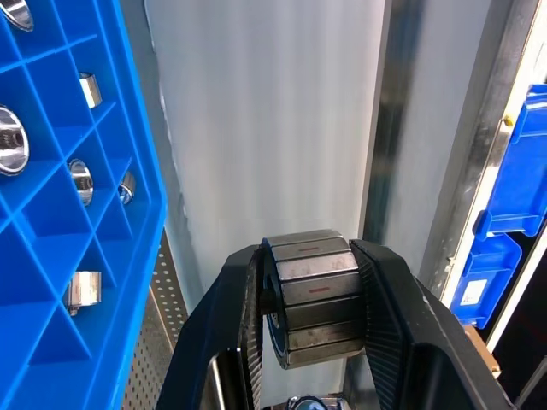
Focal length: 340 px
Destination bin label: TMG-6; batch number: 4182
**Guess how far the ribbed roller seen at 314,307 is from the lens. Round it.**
Around 8 centimeters

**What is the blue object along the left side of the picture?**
A blue divided tray

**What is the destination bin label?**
The destination bin label is TMG-6.

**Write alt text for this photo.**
A black gripper holds a segmented metal cylinder beside a blue divided tray containing shiny metal parts.

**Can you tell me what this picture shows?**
Two black gripper fingers hold a round metal part made of segments, with a blue compartment tray of metal pieces on the left and blue bins on the right.

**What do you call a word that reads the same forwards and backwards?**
A word that reads the same both ways is called a palindrome.

